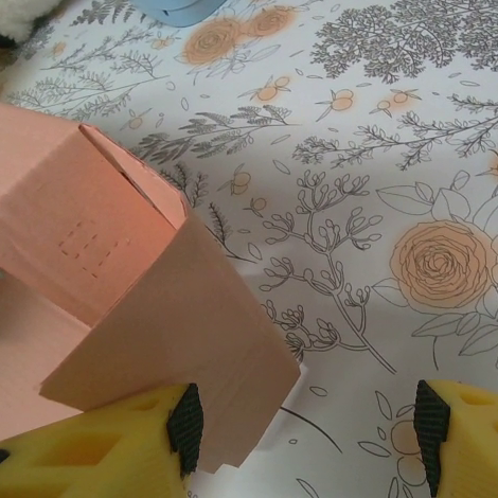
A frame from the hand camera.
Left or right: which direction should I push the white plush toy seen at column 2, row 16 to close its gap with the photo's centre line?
Right

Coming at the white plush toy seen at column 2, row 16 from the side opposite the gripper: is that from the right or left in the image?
Left

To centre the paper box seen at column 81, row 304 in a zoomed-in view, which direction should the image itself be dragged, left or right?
Right

